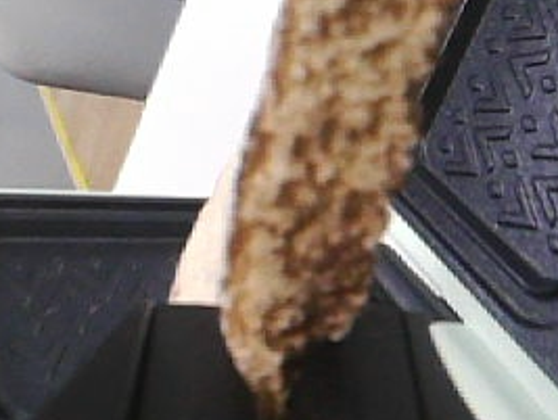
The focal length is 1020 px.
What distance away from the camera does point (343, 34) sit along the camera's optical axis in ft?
0.282

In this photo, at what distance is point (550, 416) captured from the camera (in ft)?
0.989

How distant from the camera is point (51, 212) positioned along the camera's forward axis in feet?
1.169

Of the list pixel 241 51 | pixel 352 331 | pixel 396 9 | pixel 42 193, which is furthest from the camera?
pixel 241 51

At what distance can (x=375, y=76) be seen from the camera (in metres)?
0.088

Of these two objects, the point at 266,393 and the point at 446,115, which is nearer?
the point at 266,393

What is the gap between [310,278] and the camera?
98 mm

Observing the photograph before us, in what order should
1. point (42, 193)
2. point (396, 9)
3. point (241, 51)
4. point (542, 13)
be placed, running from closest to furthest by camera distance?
point (396, 9) < point (542, 13) < point (42, 193) < point (241, 51)

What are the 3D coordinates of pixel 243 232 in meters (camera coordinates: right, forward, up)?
(-0.003, 0.097, -0.002)

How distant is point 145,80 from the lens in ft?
3.726

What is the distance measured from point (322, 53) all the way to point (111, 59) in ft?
3.484

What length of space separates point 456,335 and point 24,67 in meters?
0.846

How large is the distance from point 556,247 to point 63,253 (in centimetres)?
15.9

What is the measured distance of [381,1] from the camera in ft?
0.278

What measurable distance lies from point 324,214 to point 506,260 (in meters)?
0.245

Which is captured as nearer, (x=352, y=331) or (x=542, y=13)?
(x=352, y=331)

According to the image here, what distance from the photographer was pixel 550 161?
1.045 feet

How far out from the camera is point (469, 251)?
0.345m

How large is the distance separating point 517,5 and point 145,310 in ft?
0.857

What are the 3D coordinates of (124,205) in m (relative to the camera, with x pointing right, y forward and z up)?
(-0.056, 0.368, 0.002)

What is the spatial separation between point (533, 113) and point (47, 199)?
0.554 ft

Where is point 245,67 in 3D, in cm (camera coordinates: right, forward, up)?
(-2.1, 63.2, 8.8)
